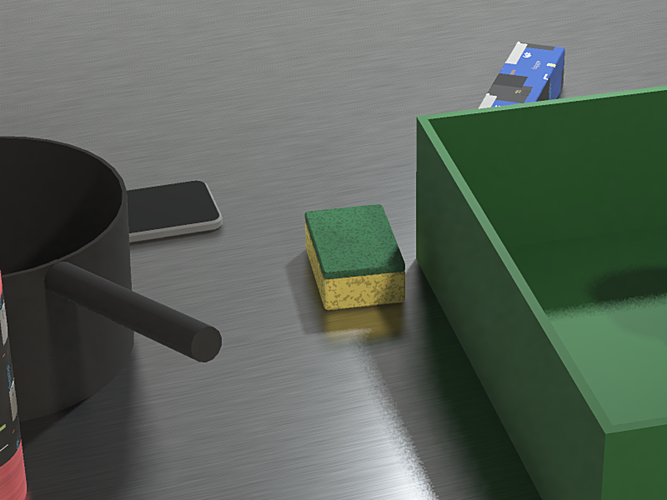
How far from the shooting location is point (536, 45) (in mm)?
1714

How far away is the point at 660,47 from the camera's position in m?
1.79

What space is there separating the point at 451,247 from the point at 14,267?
335mm

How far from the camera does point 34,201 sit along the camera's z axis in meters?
1.44

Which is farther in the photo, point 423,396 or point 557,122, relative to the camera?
point 557,122

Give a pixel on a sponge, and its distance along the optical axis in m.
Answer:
(354, 257), 1.423 m

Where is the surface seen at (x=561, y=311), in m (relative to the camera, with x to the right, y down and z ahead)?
(0.164, 0.044, 1.411)

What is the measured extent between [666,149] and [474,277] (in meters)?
0.24

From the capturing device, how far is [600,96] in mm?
1445

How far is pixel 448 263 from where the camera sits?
138.8 centimetres

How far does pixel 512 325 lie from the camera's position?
4.083ft

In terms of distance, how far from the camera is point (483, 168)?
4.757 feet

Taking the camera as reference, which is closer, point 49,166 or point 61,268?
point 61,268

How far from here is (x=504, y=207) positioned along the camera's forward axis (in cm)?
147.1

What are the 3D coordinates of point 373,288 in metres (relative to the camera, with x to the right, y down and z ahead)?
(0.029, 0.028, 1.418)

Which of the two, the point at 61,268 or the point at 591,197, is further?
the point at 591,197

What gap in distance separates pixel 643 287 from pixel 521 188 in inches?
4.61

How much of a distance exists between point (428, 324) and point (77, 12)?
2.097 ft
